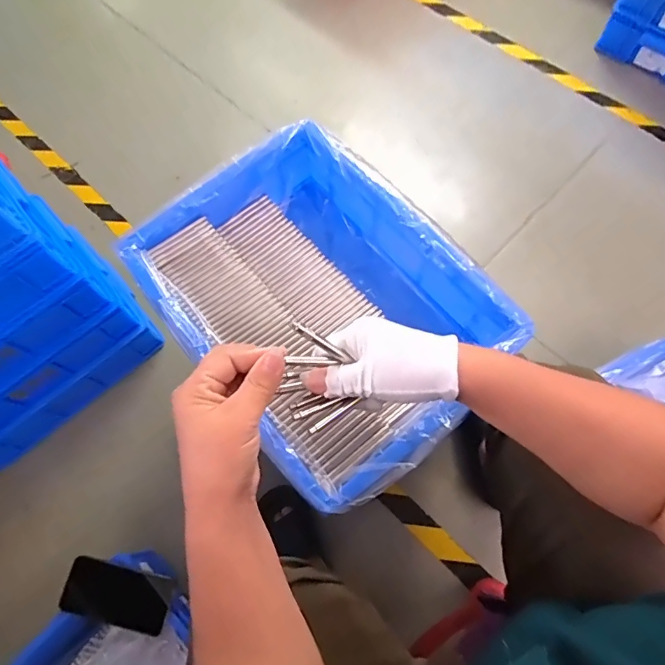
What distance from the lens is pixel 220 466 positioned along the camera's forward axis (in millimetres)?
303

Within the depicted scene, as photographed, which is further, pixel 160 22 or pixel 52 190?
pixel 160 22

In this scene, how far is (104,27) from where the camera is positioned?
1132mm

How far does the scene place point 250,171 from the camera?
0.599 metres

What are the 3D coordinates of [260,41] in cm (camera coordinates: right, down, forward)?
(-19.6, -79.6, 124.9)

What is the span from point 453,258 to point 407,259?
0.304 ft

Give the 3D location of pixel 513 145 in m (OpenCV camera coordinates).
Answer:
(0.448, -0.464, 1.136)

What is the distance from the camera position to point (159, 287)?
0.533m

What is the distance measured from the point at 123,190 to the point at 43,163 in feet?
0.756

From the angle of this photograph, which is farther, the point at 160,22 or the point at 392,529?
the point at 160,22

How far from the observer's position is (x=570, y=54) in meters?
1.179

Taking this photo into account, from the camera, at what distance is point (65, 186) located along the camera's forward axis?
108.6 cm

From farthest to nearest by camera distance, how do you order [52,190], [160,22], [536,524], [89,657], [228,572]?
[160,22]
[52,190]
[89,657]
[536,524]
[228,572]

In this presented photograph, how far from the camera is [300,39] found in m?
1.266

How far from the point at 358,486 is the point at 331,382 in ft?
0.523

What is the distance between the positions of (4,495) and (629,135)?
5.117 feet

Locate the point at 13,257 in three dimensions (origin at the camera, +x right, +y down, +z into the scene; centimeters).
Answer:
(-40.4, -9.5, 57.9)

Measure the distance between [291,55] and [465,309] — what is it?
1046 millimetres

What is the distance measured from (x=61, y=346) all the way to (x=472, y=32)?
4.047ft

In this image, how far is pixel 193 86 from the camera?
1114 mm

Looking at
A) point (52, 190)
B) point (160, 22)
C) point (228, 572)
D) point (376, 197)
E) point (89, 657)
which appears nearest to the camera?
point (228, 572)

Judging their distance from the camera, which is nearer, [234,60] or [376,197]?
[376,197]

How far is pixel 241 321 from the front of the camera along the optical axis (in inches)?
22.22
